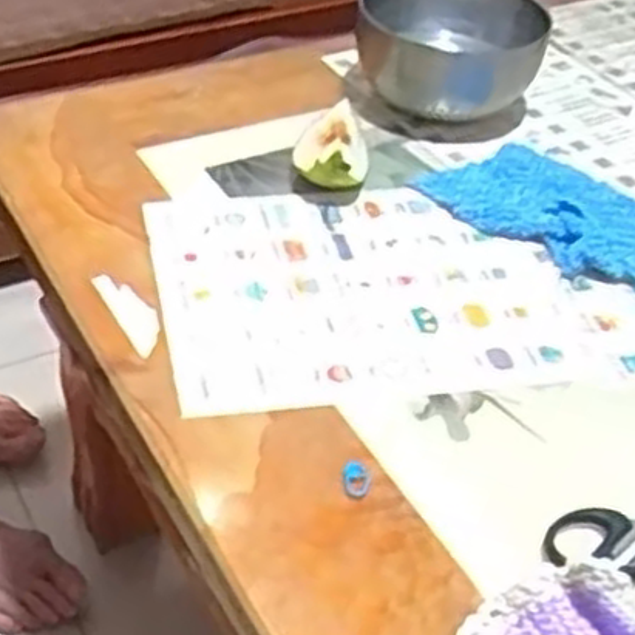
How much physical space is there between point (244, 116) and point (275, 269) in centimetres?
21.6

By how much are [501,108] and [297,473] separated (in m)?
0.436

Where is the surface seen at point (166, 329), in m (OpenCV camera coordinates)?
(-0.094, 0.008, 0.652)

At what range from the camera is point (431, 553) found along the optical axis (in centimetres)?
53.9

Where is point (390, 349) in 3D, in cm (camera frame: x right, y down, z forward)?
(4.4, 2.0, 65.4)

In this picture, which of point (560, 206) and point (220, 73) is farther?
point (220, 73)

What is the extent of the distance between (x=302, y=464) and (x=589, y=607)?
164 mm

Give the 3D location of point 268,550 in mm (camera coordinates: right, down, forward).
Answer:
(-25, 119, 536)

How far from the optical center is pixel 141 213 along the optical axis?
73.4 centimetres

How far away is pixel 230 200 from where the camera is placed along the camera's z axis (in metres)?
0.752

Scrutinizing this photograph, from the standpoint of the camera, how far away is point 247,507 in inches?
21.81

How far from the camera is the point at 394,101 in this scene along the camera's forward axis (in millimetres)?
873

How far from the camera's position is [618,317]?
699 mm

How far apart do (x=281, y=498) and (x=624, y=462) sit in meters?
0.190

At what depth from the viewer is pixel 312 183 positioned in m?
0.763

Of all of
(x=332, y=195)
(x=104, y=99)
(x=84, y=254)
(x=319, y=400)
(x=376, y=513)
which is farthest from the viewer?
(x=104, y=99)

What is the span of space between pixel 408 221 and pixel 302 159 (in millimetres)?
90

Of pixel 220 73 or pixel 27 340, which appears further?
pixel 27 340

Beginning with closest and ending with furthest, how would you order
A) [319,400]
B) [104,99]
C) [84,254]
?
[319,400] < [84,254] < [104,99]

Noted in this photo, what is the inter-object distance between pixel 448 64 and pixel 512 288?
20.3 cm

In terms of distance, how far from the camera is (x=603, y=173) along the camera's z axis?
837 millimetres

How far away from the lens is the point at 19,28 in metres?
1.240
